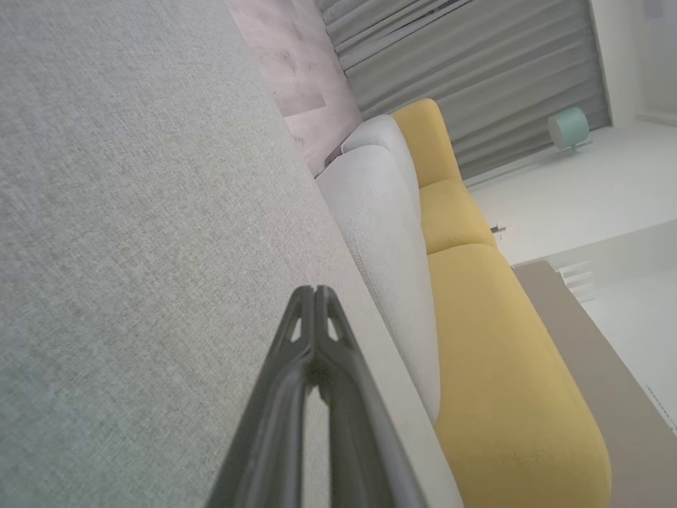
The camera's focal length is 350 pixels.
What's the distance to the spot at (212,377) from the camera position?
16.4 cm
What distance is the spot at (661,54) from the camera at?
275.8 cm
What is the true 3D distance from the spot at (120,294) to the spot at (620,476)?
124.6 cm
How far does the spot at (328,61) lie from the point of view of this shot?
280.9 cm
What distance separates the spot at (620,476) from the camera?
88.3 cm
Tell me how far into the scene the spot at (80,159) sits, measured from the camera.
13.7 cm
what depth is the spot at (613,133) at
310.8 cm
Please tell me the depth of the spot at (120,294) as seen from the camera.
13.4 cm
